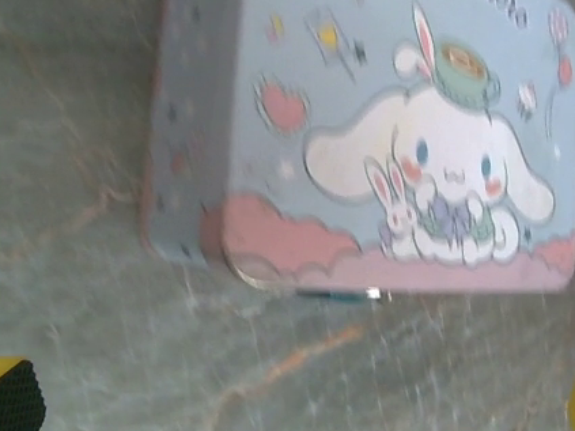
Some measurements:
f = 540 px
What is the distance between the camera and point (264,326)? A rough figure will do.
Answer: 23 centimetres
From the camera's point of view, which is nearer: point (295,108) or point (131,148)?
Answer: point (295,108)
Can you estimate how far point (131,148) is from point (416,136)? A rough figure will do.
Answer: 10 centimetres
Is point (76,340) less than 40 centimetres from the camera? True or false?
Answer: true
